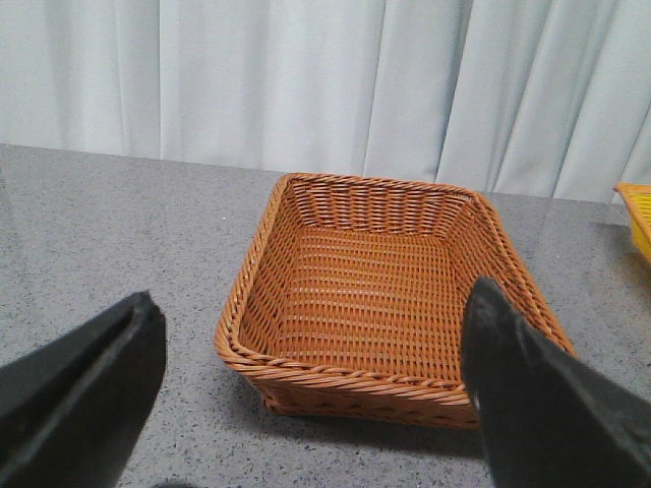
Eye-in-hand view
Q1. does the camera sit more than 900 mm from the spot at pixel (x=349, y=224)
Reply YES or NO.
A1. NO.

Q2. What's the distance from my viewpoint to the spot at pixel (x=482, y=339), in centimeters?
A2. 10.0 cm.

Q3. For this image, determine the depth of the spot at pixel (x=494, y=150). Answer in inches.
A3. 30.0 in.

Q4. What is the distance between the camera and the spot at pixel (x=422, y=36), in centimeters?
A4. 68.5 cm.

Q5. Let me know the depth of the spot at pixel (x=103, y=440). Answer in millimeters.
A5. 81 mm.

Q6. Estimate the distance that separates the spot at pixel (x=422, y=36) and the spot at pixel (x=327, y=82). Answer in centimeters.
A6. 14.6 cm.

